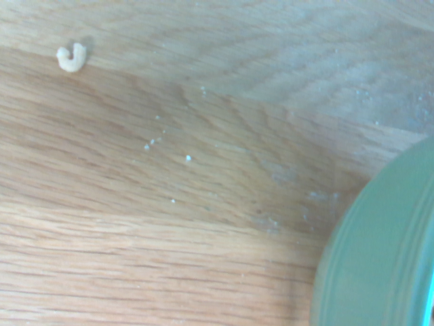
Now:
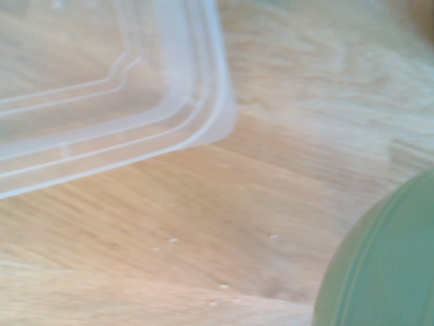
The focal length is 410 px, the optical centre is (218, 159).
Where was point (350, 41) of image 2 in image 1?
out of view
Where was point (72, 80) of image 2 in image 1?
out of view
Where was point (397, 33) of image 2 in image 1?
out of view
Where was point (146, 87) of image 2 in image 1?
out of view
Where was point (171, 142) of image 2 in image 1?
out of view
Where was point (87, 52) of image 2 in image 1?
out of view
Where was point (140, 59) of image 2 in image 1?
out of view
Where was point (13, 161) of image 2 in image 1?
out of view
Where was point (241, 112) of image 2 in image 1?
out of view
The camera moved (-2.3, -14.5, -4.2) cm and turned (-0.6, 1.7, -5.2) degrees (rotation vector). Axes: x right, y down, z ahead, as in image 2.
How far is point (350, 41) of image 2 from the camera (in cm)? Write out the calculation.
Same point in image 1: out of view, so can't triangulate
Estimated depth ≈ 23.1 cm
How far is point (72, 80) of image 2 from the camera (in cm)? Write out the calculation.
Same point in image 1: out of view, so can't triangulate
Estimated depth ≈ 17.7 cm
